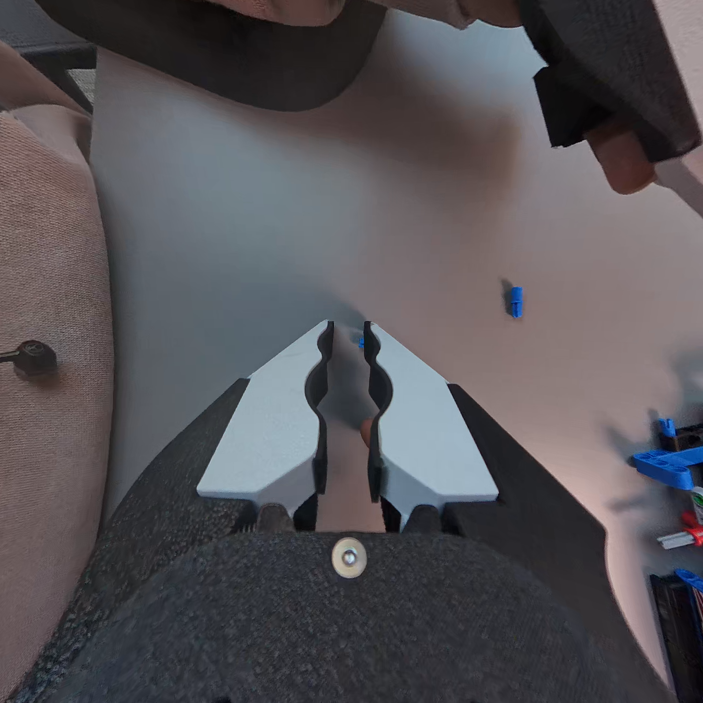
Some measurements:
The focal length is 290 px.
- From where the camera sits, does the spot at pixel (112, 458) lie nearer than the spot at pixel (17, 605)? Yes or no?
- No.
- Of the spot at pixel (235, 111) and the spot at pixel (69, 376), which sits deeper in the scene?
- The spot at pixel (235, 111) is farther.
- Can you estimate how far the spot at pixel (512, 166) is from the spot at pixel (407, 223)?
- Around 6 cm, point to point.
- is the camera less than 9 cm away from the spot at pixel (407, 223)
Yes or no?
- No.
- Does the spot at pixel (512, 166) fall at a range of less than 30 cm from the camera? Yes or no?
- Yes.
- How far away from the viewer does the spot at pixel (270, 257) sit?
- 15 cm, roughly.
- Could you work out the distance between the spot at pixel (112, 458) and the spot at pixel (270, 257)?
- It comes to 13 cm.
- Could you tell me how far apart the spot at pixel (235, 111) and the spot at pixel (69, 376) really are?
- It's about 15 cm.
